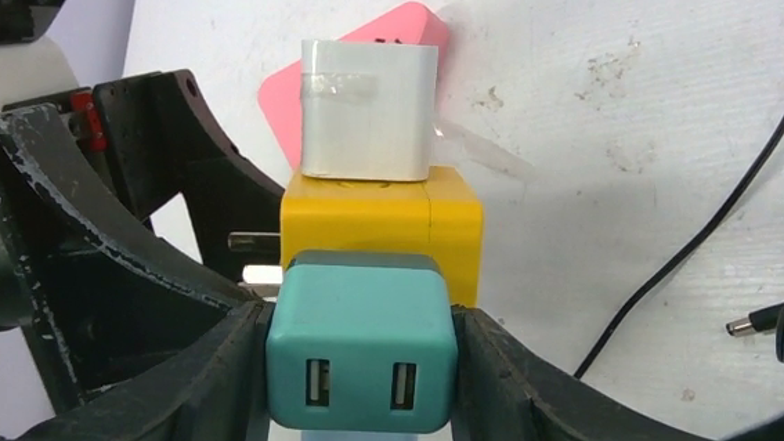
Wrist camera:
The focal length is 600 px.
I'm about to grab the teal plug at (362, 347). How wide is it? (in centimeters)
about 3.8 centimeters
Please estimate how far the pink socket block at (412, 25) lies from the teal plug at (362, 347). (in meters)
about 0.282 meters
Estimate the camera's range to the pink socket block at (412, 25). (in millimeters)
about 358 millimeters
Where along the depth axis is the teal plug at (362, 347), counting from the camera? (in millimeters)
about 121 millimeters
